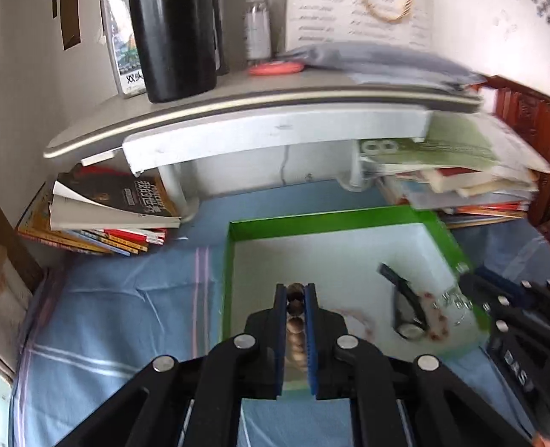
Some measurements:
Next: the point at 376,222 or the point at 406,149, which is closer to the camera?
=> the point at 406,149
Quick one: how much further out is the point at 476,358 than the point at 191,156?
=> roughly 3.2cm
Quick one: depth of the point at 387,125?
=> roughly 18.5cm
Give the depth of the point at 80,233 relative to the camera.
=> roughly 34.9cm
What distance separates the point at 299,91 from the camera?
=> roughly 17.7cm
